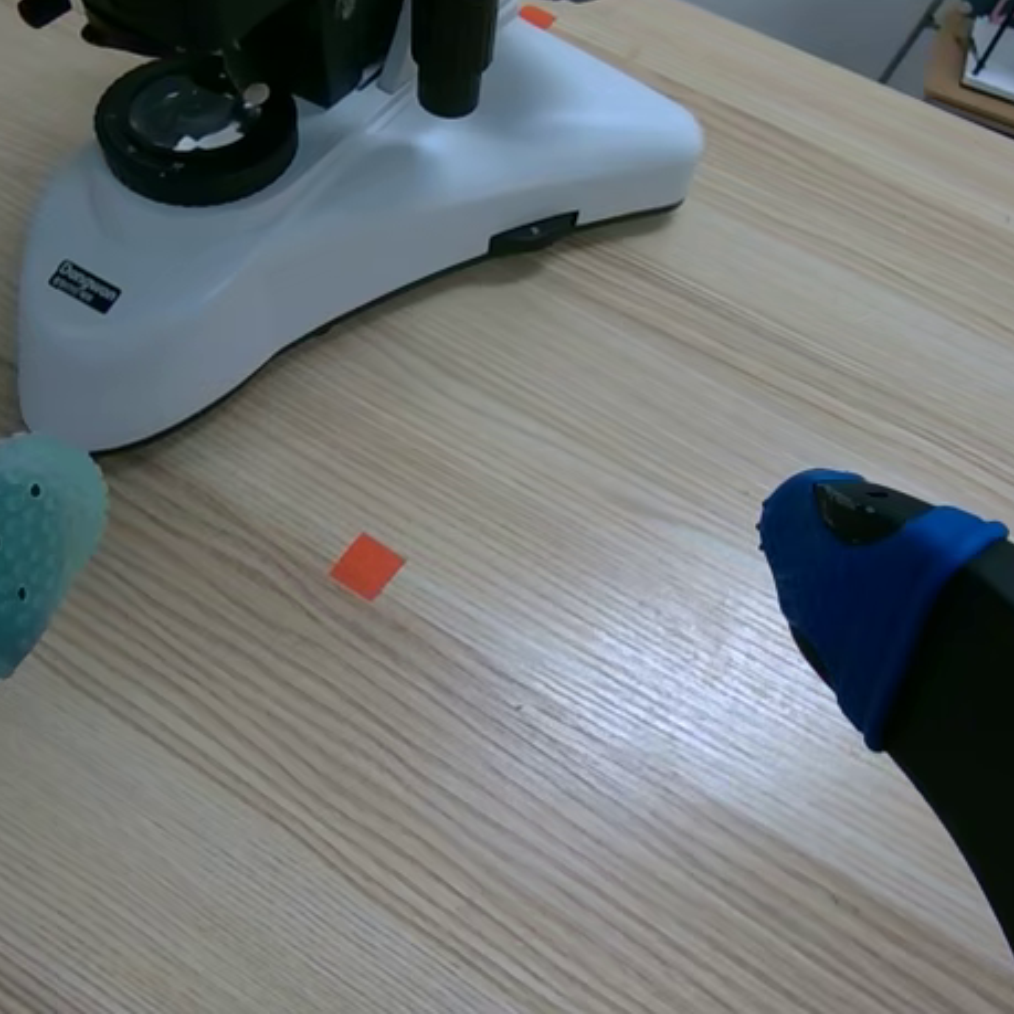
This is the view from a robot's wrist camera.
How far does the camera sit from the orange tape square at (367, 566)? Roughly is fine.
about 302 millimeters
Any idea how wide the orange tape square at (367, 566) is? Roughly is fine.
about 19 millimeters
